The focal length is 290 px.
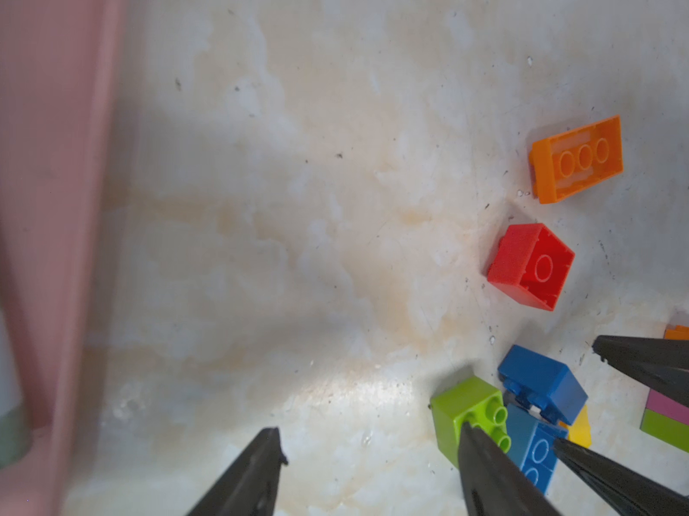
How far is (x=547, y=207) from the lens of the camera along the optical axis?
16.4 centimetres

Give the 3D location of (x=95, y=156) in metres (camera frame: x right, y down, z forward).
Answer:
(-0.074, -0.028, 0.094)

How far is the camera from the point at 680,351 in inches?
4.71

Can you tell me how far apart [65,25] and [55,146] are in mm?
31

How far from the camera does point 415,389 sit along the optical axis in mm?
142

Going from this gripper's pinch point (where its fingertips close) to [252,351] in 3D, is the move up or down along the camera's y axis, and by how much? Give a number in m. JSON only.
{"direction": "up", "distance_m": 0.021}

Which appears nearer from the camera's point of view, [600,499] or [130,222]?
[130,222]

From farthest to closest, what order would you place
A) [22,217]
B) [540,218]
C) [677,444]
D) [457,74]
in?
[677,444]
[540,218]
[457,74]
[22,217]

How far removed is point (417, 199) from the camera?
0.441 feet

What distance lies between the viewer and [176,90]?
0.101 m

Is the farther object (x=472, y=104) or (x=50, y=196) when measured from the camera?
(x=472, y=104)

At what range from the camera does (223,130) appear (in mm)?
107

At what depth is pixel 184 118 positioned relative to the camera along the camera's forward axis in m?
0.103

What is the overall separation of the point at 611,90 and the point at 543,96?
0.063 metres

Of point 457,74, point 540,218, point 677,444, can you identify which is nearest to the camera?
point 457,74

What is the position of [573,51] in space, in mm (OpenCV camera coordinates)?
(130, -109, 161)

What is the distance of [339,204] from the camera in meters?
0.122

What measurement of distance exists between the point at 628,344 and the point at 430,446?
11.3cm

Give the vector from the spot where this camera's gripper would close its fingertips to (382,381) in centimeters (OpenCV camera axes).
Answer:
(1.2, 0.0, 4.3)

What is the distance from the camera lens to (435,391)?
0.146 metres

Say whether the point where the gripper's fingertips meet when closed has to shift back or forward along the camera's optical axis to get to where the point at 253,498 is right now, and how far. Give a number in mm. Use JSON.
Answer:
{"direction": "back", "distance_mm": 23}

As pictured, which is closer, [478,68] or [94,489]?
[94,489]

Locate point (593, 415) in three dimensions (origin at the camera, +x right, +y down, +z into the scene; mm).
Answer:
(185, 109, 197)

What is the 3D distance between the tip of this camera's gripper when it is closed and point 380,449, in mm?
57

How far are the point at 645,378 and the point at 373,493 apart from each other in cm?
15.1

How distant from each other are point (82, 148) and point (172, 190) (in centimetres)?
2.4

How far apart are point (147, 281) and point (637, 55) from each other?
297 mm
